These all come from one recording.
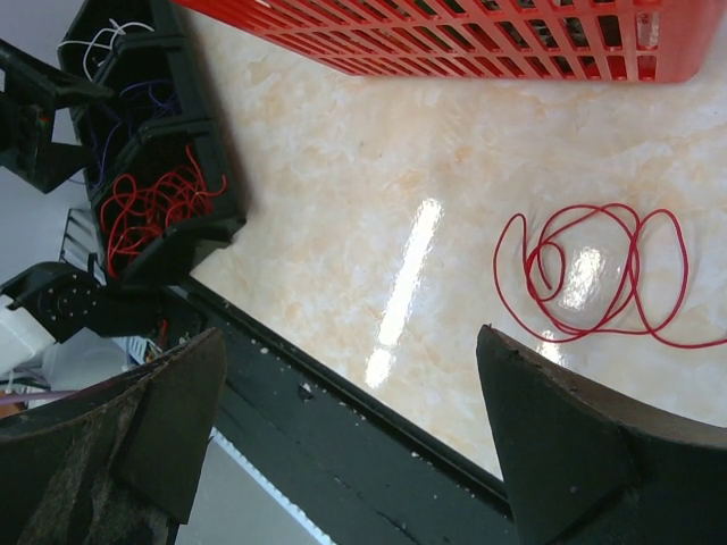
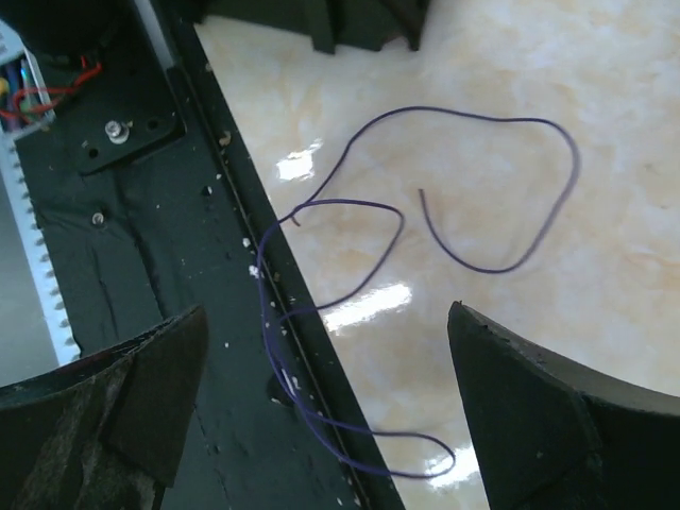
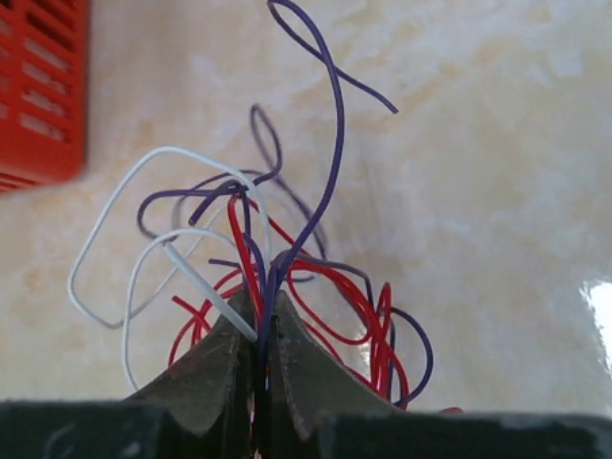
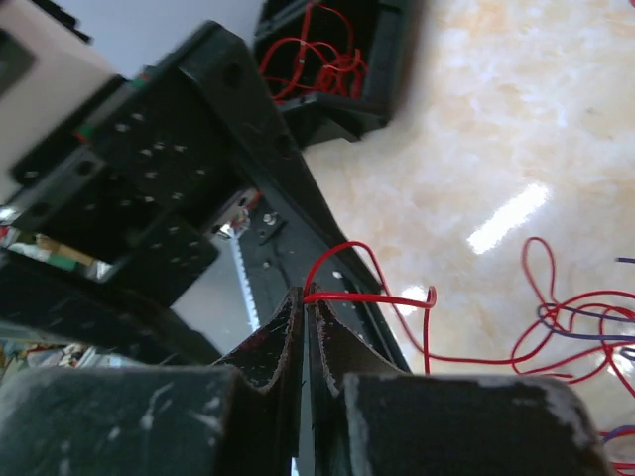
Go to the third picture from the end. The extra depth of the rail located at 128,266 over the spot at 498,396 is 0.134 metres.
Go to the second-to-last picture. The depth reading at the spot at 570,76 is 0.239 metres.
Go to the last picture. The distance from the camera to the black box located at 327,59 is 0.411 metres.
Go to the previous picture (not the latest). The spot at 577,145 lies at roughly 0.233 metres from the camera.
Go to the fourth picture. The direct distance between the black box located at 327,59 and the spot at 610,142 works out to 0.279 metres.
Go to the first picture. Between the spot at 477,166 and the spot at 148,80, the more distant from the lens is the spot at 148,80.
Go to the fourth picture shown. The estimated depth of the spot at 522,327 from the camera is 0.236 metres.
